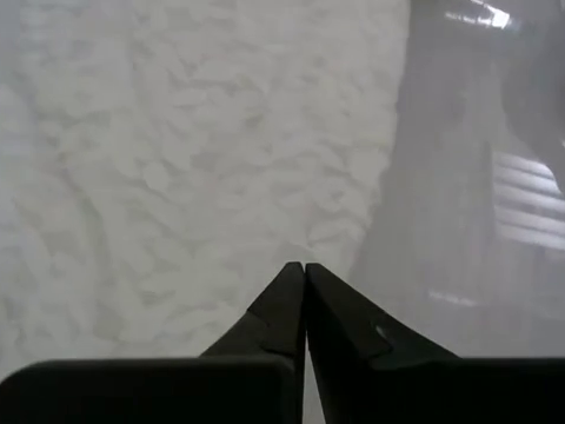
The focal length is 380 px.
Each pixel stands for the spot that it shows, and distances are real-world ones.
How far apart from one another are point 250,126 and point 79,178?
10.8 centimetres

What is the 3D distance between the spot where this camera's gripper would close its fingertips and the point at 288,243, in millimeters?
128

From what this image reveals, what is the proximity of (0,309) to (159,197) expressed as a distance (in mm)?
95

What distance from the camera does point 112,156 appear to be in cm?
21.6

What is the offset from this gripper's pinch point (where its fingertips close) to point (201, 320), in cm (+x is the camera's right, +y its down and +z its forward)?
(-5.0, 3.9, 9.8)

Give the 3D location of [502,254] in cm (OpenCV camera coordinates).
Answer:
(16.4, 3.2, 28.9)

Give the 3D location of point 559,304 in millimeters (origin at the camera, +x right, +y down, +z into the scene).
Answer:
(210, 70, 293)

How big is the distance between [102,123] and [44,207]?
0.059 metres

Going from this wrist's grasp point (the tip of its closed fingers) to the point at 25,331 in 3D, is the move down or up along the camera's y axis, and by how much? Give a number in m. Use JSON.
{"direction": "down", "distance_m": 0.038}

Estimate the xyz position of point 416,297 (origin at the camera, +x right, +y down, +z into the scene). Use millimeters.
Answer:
(88, 57, 255)

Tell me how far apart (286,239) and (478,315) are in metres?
0.147

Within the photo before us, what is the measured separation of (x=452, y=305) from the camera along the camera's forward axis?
26.3 centimetres

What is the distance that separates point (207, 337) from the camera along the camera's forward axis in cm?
20.6

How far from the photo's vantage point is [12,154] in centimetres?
19.8

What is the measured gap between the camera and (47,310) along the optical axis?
0.184m

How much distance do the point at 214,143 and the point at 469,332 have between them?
8.33 inches

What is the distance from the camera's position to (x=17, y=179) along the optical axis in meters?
0.195

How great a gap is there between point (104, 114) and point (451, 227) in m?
0.245

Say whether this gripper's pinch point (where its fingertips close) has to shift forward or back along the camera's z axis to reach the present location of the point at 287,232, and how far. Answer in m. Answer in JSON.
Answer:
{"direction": "forward", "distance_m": 0.129}

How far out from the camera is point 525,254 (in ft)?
0.971

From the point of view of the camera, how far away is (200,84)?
0.246 meters

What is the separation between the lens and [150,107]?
231 millimetres
